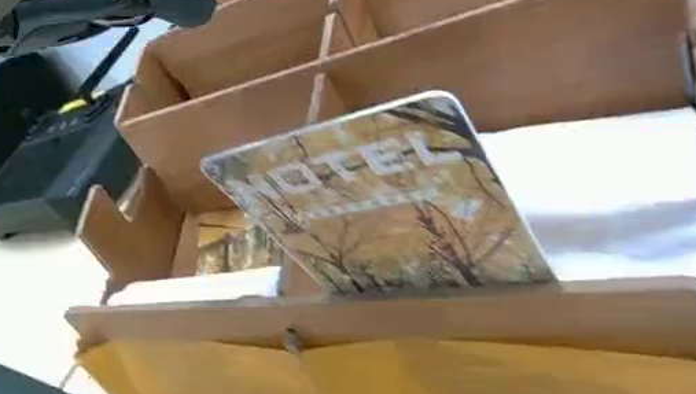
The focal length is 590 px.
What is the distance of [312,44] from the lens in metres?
0.229

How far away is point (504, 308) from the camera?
117 mm

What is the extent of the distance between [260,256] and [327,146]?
0.126m

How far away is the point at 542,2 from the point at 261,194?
0.297 feet

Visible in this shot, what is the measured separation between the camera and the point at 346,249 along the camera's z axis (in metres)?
0.119

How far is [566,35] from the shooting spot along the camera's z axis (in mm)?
156

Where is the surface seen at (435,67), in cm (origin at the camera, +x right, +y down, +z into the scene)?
(2.5, -3.7, 17.0)

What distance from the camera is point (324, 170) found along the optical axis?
101 millimetres

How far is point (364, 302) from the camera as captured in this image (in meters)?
0.129

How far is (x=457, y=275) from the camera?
0.385 ft

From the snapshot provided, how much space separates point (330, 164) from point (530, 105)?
9.3 cm

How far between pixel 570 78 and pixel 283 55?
11.5 cm

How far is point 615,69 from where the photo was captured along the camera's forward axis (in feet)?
0.522

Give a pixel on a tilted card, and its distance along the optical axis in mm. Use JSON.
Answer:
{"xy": [389, 199], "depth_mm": 103}

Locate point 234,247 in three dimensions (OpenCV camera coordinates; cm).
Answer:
(-4.5, 2.0, 22.5)
